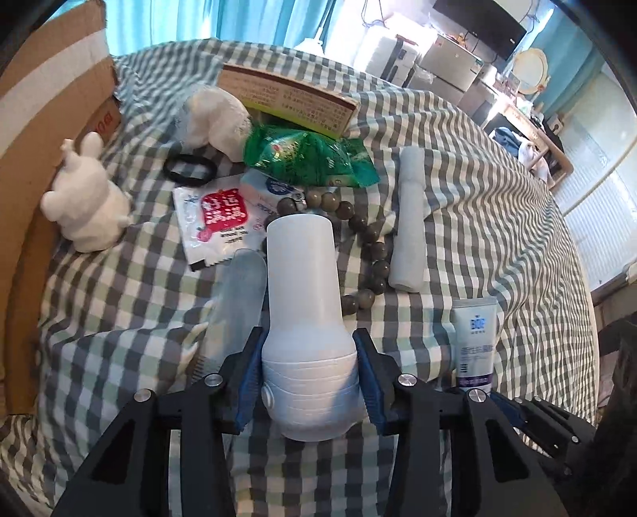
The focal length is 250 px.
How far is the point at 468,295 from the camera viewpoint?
0.17 m

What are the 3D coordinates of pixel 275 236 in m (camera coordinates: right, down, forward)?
(-0.015, -0.016, 0.107)

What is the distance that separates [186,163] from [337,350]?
163 millimetres

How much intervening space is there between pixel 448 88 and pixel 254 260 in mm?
1759

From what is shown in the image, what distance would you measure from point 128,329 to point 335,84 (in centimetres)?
30.1

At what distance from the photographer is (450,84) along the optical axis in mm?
1023

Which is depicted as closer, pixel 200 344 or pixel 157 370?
pixel 157 370

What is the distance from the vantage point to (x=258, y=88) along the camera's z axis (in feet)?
0.43

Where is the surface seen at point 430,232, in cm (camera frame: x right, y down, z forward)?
(9.5, -3.2, 17.4)

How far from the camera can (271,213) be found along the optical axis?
14.7 centimetres

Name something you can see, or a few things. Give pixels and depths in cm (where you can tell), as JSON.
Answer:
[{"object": "white plastic spray bottle", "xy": [304, 318], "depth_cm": 9.8}, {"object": "white plaster rabbit figurine", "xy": [85, 209]}]

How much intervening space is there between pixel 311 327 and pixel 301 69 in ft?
0.95

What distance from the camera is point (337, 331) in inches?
3.89

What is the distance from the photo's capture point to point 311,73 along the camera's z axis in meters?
0.22

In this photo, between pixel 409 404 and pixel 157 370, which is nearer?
pixel 409 404

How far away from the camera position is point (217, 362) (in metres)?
0.11

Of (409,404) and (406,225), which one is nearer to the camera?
(409,404)

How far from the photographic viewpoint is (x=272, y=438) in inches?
4.08
